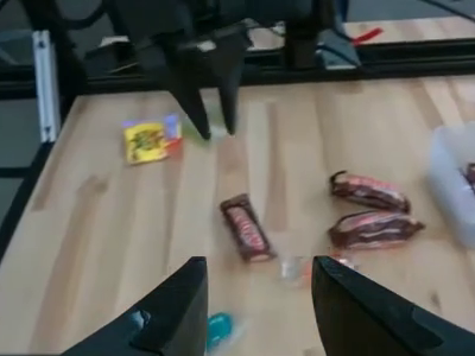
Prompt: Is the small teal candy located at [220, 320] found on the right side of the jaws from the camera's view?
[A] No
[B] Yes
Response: A

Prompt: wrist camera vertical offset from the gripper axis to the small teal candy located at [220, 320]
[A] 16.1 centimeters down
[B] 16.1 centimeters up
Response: A

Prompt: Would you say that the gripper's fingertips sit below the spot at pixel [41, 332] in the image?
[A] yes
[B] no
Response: B

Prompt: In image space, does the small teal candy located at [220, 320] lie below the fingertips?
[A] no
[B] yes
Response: B

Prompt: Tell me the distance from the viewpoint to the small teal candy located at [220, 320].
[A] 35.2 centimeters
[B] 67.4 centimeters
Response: A

